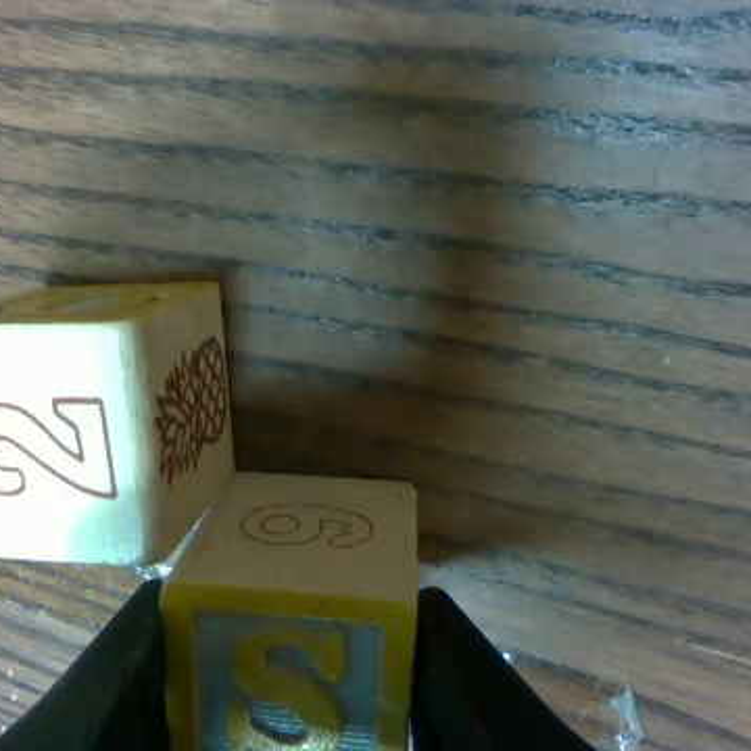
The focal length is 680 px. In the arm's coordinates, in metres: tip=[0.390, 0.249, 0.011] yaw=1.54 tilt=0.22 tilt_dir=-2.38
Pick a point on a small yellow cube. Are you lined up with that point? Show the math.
Small yellow cube: pixel (286, 595)
Going straight down, the gripper lands at: (311, 621)
Gap right in the image ≈ 0.000 m
Gap up in the image ≈ 0.015 m
Image right, in the arm's axes = (cos(yaw), sin(yaw)) = (cos(1.54), sin(1.54)) = (0.031, 1.000)
Image up, in the arm's axes = (-sin(yaw), cos(yaw)) = (-1.000, 0.031)
Move = gap right · image right + gap up · image up = 0.000 · (0.031, 1.000) + 0.015 · (-1.000, 0.031) = (-0.015, 0.000) m
Goal = tip + move = (0.390, 0.249) + (-0.015, 0.000) = (0.375, 0.249) m
Distance to move = √((-0.015)² + 0.000²) = 0.015 m
Lined up (within 0.02 m)? 0.015 < 0.02, so yes
